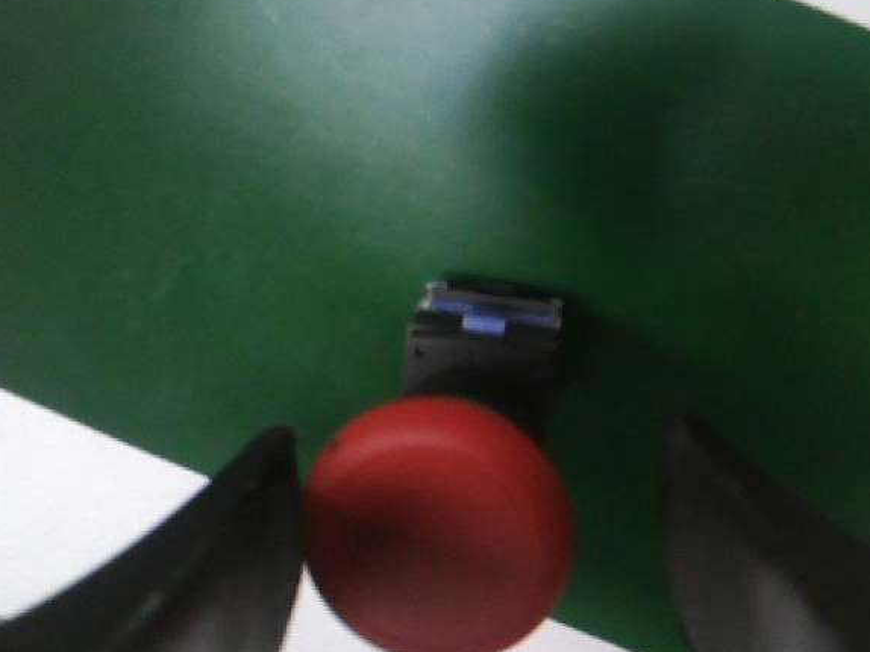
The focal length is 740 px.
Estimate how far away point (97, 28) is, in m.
0.168
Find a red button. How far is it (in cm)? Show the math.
Pixel: (438, 526)
Edges: (303, 526), (572, 526)
Size in pixels = 572 - 303 = 269 px
Real size ~ 3.8 cm
Distance = focal length * real size / size in pixels = 740 * 3.8 / 269 = 10.5 cm
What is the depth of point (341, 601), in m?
0.108
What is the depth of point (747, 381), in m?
0.167
